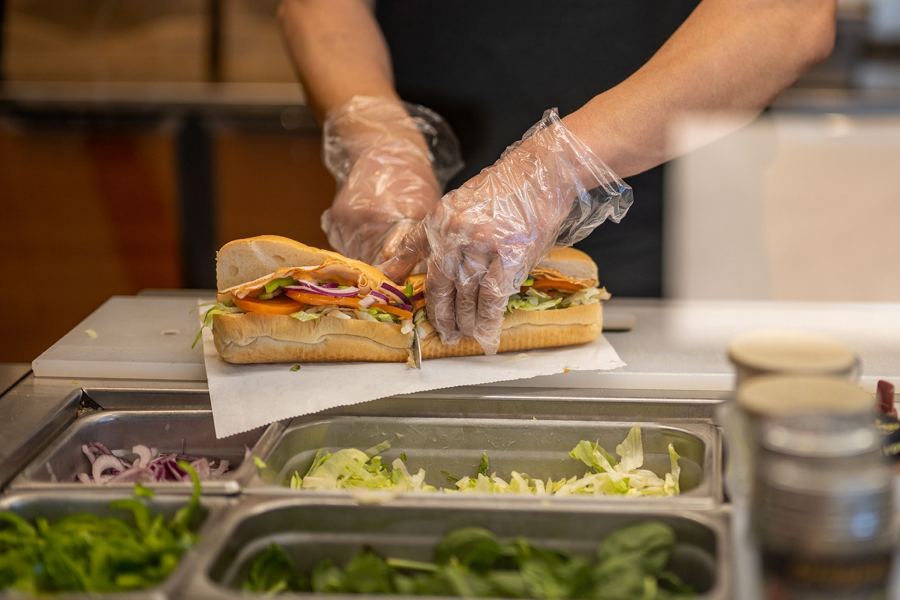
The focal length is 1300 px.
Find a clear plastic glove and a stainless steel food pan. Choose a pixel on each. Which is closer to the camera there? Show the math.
Clear plastic glove: at (507, 228), depth ≈ 94.3 cm
Stainless steel food pan: at (428, 526), depth ≈ 77.3 cm
Comparison: 77.3 < 94.3
Answer: stainless steel food pan
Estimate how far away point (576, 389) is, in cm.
94.7
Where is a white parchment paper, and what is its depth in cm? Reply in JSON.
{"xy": [369, 380], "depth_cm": 93.9}
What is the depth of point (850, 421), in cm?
63.3
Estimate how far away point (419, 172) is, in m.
1.193
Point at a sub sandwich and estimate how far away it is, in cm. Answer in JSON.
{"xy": [374, 307], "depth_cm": 97.7}
